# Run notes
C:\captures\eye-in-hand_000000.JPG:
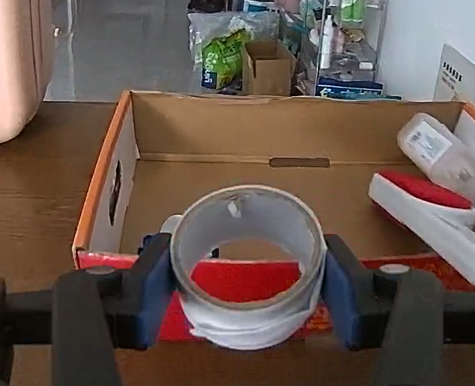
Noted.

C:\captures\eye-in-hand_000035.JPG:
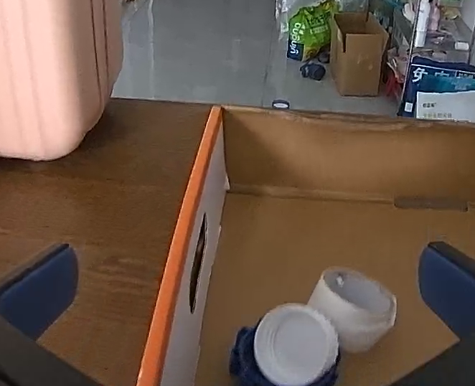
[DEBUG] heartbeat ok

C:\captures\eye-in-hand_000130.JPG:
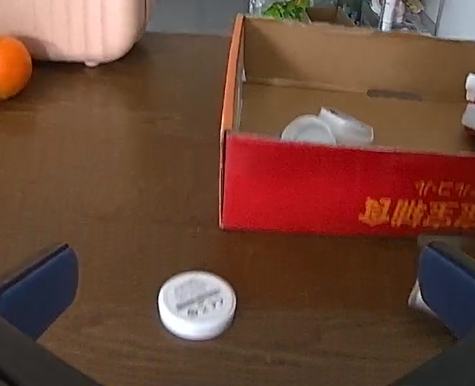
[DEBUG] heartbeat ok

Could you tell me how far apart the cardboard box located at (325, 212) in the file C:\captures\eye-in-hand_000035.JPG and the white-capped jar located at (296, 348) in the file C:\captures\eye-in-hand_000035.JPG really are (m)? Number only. 0.15
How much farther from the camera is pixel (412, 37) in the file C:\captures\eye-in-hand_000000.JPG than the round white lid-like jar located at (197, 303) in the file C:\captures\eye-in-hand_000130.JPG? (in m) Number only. 1.44
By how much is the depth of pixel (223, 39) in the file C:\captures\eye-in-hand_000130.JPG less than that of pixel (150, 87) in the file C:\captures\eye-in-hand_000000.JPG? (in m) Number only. 2.03
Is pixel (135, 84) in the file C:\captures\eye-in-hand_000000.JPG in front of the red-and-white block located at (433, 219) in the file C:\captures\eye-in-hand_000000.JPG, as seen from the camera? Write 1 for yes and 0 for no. 0
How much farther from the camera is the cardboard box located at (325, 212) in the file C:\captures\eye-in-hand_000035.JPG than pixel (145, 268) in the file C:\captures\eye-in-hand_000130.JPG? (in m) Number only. 0.07
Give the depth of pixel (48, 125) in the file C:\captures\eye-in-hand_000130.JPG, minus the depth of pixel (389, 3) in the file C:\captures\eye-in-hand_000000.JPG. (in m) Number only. -1.50
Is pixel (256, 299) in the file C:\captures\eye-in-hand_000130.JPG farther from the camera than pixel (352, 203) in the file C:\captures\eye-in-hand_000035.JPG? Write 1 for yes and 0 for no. 0
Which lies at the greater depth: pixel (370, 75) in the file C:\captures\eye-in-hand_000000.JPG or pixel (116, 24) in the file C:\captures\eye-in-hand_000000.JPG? pixel (116, 24) in the file C:\captures\eye-in-hand_000000.JPG
